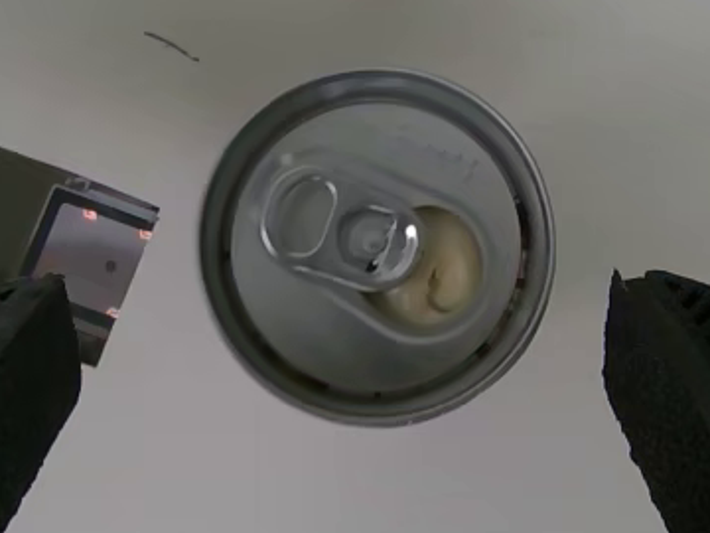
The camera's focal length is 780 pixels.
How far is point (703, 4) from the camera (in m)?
0.280
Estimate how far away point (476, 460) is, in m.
0.259
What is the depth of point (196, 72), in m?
0.274
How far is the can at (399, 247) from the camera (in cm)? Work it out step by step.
True span ~ 12.1 cm
Edge pixels: (200, 247), (553, 247)
Span in pixels = 553 - 200 = 353 px
Distance = focal length * true span / span in pixels = 780 * 12.1 / 353 = 26.7 cm
